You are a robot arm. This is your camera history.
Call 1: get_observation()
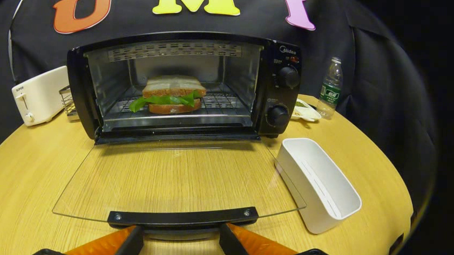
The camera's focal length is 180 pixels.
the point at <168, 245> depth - 117mm.
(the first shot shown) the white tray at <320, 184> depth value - 215mm.
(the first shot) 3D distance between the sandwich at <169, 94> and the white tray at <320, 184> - 268mm.
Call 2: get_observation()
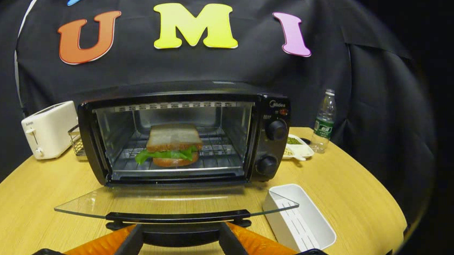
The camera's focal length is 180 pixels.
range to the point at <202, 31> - 605mm.
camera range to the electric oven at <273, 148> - 281mm.
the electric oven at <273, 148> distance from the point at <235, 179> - 91mm.
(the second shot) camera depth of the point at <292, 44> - 676mm.
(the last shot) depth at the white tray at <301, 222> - 224mm.
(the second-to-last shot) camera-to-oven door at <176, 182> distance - 192mm.
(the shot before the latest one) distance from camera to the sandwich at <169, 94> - 242mm.
